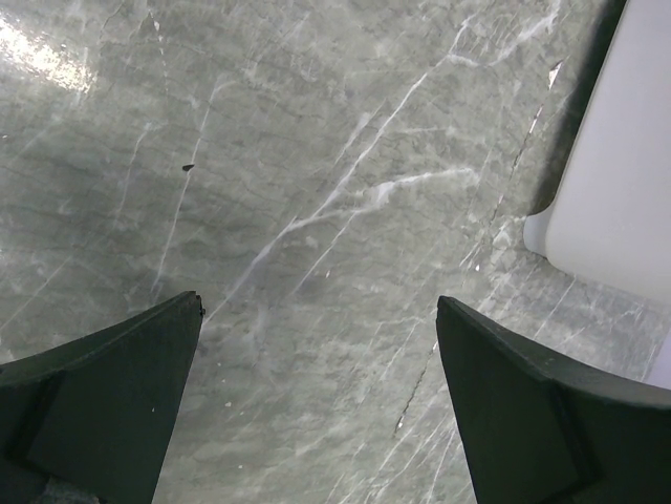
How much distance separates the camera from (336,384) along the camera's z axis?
0.264 m

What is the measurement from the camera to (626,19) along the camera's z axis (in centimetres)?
31.3

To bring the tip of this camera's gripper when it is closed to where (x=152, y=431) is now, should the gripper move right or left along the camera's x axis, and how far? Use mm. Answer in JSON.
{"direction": "left", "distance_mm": 43}

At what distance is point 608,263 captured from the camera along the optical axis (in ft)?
0.931

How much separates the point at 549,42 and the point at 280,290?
274 millimetres

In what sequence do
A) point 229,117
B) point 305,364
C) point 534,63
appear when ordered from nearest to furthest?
point 229,117 → point 305,364 → point 534,63

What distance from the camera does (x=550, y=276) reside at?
15.59 inches

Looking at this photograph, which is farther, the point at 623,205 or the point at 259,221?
the point at 623,205

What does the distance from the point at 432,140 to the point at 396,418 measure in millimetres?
203

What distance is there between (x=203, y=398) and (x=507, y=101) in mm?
280

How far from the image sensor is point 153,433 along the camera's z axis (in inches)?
4.39

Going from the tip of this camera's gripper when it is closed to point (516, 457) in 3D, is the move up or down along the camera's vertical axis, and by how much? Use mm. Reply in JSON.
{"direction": "down", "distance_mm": 24}

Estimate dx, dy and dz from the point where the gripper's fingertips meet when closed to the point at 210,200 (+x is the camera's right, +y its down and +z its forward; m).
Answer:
(-0.051, -0.043, 0.039)

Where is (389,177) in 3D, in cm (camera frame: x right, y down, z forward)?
(3.3, -4.6, 24.7)

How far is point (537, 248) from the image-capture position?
34.1 cm

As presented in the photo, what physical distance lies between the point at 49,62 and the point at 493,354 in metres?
0.172

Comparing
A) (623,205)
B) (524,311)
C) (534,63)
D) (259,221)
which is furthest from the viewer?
(524,311)

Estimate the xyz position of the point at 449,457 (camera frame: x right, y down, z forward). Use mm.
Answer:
(104, 183, 369)

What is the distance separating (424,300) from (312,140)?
145 millimetres

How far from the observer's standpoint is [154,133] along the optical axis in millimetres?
169

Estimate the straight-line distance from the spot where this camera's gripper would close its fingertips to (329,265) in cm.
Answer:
8.9

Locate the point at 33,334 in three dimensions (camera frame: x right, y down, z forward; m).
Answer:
(-0.120, 0.032, 0.161)

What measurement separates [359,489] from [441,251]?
7.40 inches

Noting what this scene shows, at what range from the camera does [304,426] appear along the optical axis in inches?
10.14

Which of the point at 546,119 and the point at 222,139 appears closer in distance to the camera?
the point at 222,139

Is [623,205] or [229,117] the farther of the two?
[623,205]

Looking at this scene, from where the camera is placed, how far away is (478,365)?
105 mm
